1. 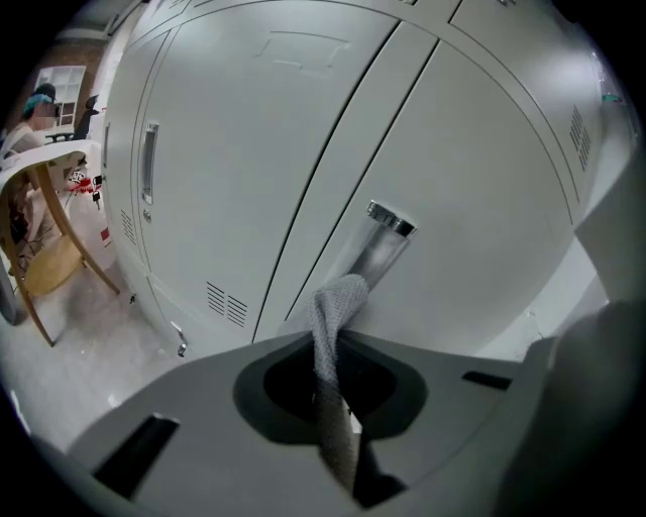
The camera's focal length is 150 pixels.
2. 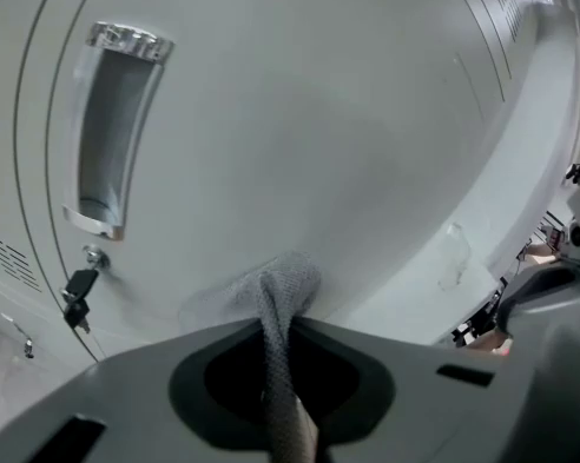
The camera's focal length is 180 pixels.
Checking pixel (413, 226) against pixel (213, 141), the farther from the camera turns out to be pixel (413, 226).
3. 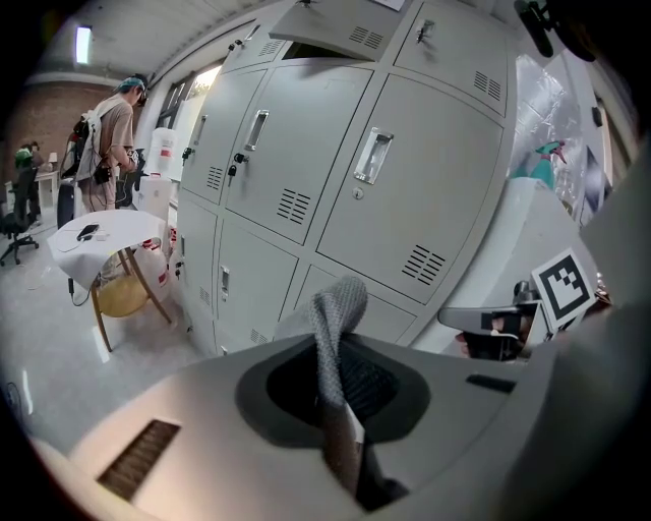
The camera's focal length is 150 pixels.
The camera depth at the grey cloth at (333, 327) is 3.8 inches.
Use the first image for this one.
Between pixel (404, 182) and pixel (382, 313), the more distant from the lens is pixel (382, 313).
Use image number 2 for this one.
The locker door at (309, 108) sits 2.6 inches from the camera.
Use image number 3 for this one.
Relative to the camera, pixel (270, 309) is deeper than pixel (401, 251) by 5.2 inches.
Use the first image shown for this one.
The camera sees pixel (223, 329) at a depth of 8.5 inches.
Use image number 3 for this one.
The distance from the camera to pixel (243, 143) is 12.0 inches.
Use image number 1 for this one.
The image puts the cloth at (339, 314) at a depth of 3.9 inches.
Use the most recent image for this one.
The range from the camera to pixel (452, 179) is 8.3 inches.
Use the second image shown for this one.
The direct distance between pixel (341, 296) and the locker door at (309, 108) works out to 6.1 inches.
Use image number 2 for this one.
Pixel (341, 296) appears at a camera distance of 6.4 inches.
